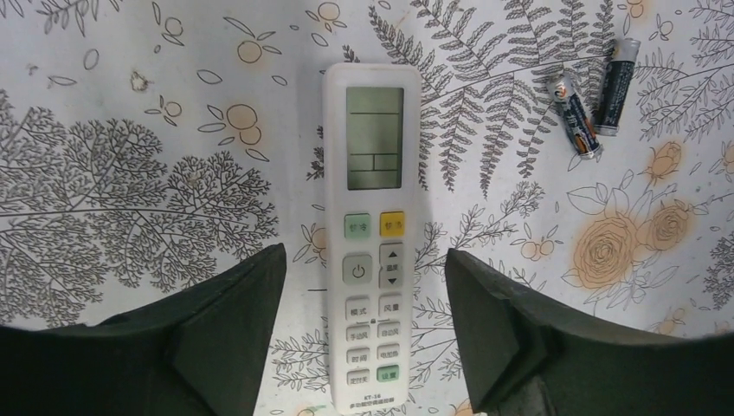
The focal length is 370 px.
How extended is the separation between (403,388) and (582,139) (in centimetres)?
14.1

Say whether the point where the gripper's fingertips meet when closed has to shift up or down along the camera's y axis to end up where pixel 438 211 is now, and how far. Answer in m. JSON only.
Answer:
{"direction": "up", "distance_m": 0.019}

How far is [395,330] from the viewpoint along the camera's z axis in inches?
6.28

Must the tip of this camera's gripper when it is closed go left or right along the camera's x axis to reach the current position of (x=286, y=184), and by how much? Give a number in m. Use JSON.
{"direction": "left", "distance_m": 0.032}

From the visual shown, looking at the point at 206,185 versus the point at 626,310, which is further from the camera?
the point at 626,310

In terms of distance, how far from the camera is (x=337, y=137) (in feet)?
0.446

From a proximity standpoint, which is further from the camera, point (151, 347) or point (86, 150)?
point (86, 150)

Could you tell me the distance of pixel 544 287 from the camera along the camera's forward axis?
0.198 m

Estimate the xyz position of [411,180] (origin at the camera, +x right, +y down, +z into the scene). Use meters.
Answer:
(0.017, -0.012, 0.145)

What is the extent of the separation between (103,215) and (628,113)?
0.239 metres

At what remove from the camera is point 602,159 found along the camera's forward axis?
0.185m

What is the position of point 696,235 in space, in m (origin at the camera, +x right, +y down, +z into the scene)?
(0.189, 0.013, 0.213)

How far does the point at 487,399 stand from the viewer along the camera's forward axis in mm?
102

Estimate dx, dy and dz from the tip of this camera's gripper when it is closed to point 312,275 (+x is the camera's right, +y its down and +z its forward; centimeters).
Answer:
(-2.3, 1.0, 1.8)

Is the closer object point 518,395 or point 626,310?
point 518,395

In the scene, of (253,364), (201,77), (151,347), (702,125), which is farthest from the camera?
(702,125)

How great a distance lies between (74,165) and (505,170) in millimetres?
177

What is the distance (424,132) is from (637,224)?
13.5 centimetres

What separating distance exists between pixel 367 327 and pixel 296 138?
8.3 cm

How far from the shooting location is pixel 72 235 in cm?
14.1

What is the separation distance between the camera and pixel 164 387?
0.211 feet

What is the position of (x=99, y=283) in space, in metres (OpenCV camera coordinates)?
(-0.108, 0.029, 0.148)

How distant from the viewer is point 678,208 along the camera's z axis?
0.204 m

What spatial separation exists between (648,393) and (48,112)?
0.181 m

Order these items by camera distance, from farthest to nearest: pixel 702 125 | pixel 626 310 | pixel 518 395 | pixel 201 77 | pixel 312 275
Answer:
1. pixel 626 310
2. pixel 702 125
3. pixel 312 275
4. pixel 201 77
5. pixel 518 395

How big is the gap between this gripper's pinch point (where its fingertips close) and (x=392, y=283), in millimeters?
17

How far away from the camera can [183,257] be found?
0.153 m
